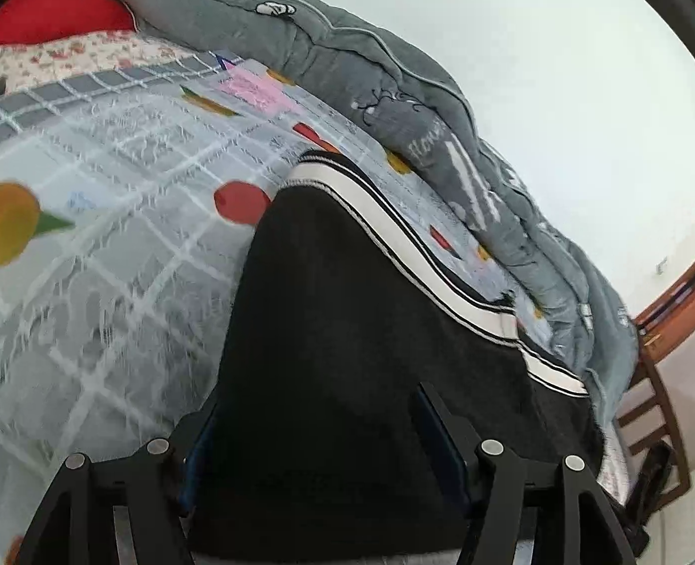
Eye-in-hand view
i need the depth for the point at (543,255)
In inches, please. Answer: 22.4 in
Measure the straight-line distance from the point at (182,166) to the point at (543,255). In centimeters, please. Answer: 66.5 cm
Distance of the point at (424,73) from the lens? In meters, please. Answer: 0.482 m
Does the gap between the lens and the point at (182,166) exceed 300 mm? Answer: No
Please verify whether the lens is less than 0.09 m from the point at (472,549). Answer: Yes
